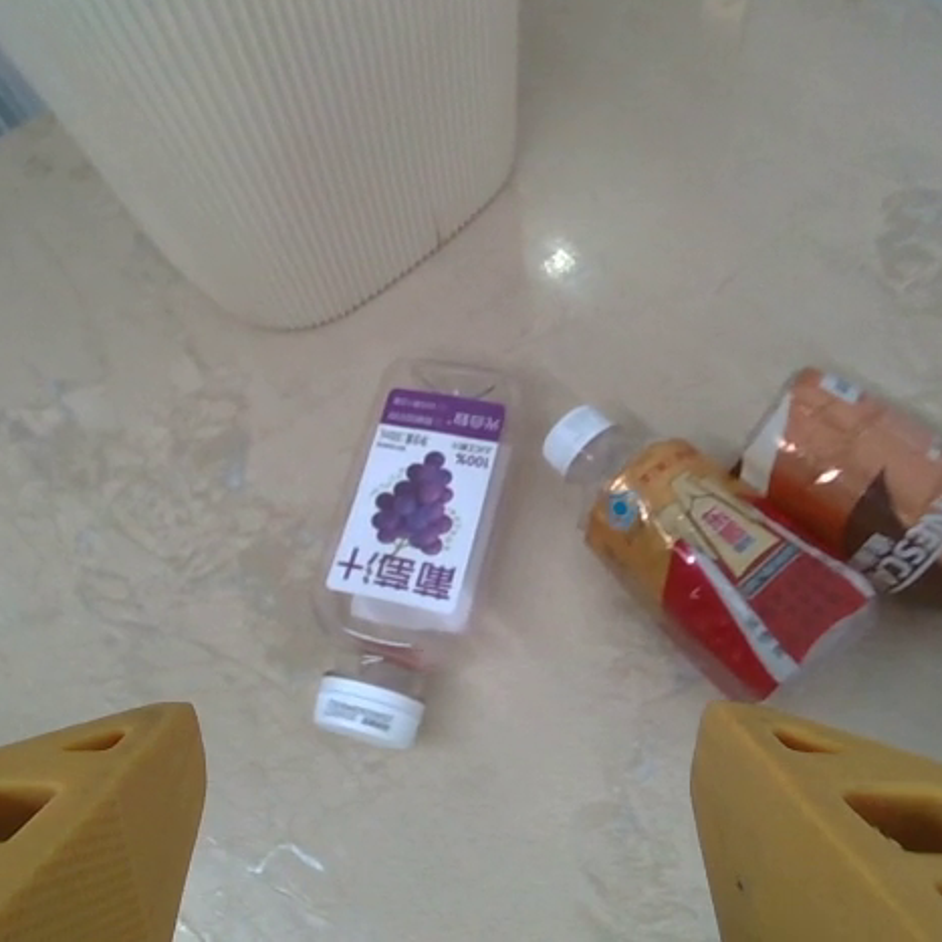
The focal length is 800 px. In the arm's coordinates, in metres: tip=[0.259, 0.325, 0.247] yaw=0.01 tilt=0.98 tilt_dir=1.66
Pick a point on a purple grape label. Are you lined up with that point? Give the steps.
Purple grape label: pixel (477, 418)
Going straight down, the gripper lands at: (524, 847)
Offset right in the image: about -0.011 m
Offset up in the image: about 0.159 m
Image right, in the arm's axes = (cos(yaw), sin(yaw)) = (cos(0.01), sin(0.01)) = (1.000, 0.010)
Image up, in the arm's axes = (-sin(yaw), cos(yaw)) = (-0.010, 1.000)
Move = offset right * image right + offset up * image up = -0.011 * (1.000, 0.010) + 0.159 * (-0.010, 1.000) = (-0.013, 0.159) m
New position = tip + move = (0.259, 0.325) + (-0.013, 0.159) = (0.246, 0.484) m
Length of the move = sqrt((-0.013)^2 + 0.159^2) = 0.160 m
Lined up (within 0.02 m)? 0.160 >= 0.02, so no
